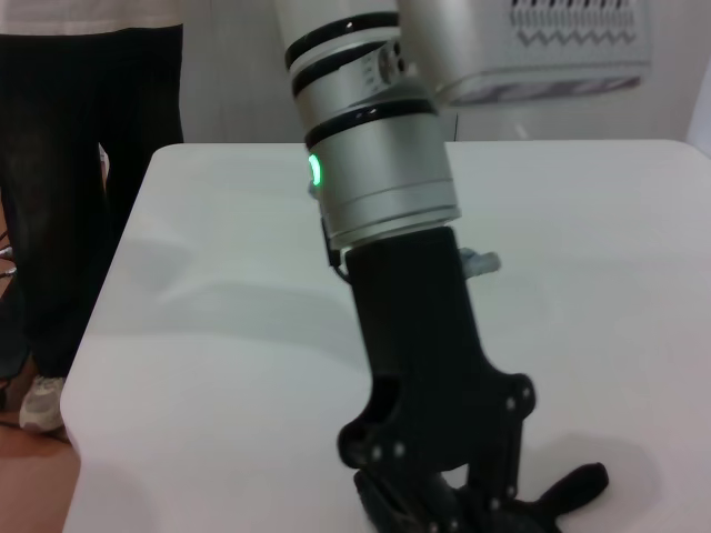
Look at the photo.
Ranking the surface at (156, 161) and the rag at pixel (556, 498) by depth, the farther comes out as the surface at (156, 161).
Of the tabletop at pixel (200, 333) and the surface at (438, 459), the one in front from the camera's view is the surface at (438, 459).
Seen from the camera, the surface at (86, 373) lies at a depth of 0.416m.
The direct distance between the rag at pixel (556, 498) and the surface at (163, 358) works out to 0.248m.
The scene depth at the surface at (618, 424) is 0.398m.
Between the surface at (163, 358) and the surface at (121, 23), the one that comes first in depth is the surface at (163, 358).
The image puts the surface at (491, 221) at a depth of 0.589m.
